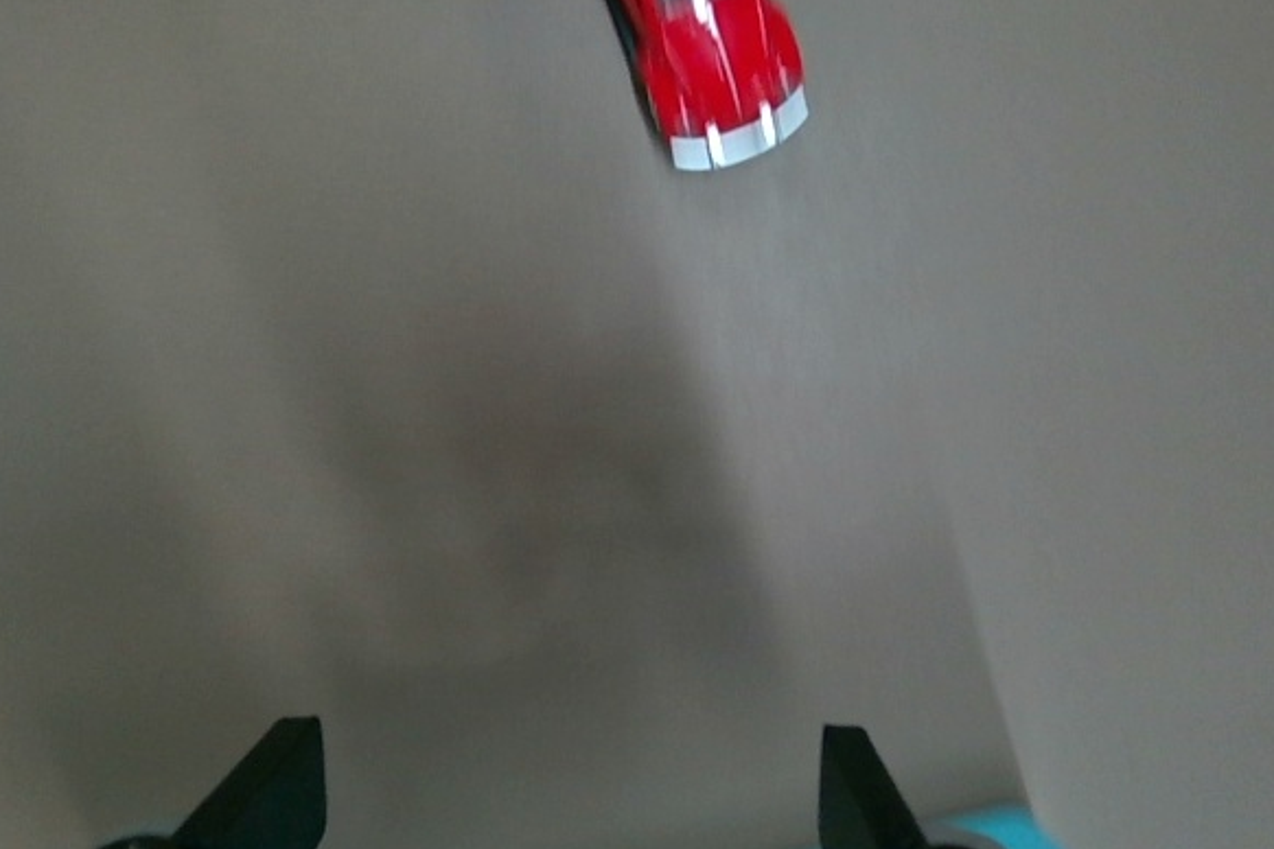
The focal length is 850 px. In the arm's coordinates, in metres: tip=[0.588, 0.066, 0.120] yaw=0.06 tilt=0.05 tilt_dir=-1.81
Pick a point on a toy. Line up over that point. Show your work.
Toy: at (695, 29)
Where the gripper would land: (606, 550)
Offset right in the image ≈ 0.030 m
Offset up in the image ≈ 0.160 m
Image right, in the arm's axes = (cos(yaw), sin(yaw)) = (cos(0.06), sin(0.06)) = (0.998, 0.060)
Image up, in the arm's axes = (-sin(yaw), cos(yaw)) = (-0.060, 0.998)
Move = offset right * image right + offset up * image up = 0.030 * (0.998, 0.060) + 0.160 * (-0.060, 0.998) = (0.020, 0.161) m
Target = tip + move = (0.588, 0.066) + (0.020, 0.161) = (0.608, 0.227) m
Distance to move = sqrt(0.020^2 + 0.161^2) = 0.162 m
Lined up already (within 0.02 m)? 0.162 >= 0.02, so no
